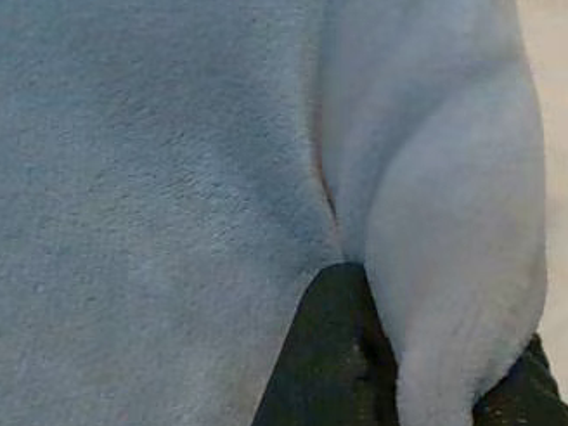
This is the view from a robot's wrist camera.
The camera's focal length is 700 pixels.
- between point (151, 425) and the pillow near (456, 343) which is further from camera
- Point (151, 425)
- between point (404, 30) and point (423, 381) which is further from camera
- Point (404, 30)
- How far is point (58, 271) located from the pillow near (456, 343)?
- 2.2 inches
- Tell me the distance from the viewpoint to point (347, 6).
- 3.8 inches
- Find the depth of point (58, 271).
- 3.9 inches
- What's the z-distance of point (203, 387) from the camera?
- 3.7 inches
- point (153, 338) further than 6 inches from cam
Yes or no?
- No
